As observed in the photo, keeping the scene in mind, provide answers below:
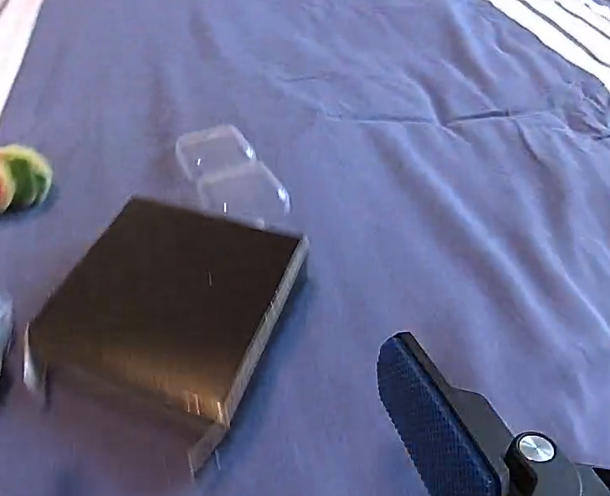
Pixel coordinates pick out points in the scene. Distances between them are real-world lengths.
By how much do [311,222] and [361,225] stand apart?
2.2 centimetres

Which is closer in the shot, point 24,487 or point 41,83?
point 24,487

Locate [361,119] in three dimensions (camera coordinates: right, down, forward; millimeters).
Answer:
(33, -71, 286)

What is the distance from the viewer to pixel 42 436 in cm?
14.1

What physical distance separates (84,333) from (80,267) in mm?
28

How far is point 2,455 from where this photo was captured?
133 mm

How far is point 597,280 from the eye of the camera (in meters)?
0.213

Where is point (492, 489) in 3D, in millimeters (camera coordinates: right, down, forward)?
(31, 38, 72)

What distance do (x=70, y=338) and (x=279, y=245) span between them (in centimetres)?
7.4

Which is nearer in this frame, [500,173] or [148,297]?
[148,297]

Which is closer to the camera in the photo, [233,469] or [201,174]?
[233,469]

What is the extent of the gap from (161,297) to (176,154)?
0.364 feet

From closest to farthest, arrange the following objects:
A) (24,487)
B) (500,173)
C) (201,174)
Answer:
(24,487) → (201,174) → (500,173)

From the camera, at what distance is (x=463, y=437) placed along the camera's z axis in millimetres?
83

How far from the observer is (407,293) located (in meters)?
0.194

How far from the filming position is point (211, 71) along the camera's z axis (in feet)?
1.033

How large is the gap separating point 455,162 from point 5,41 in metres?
0.366

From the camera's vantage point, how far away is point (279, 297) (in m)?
0.161

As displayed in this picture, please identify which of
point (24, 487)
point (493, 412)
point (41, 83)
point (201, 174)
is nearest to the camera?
point (493, 412)

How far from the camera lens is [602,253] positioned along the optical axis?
0.741ft

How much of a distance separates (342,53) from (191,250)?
0.239 meters

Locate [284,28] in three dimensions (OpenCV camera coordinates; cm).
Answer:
(-1.0, -16.9, 37.7)

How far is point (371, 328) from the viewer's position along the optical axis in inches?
7.12
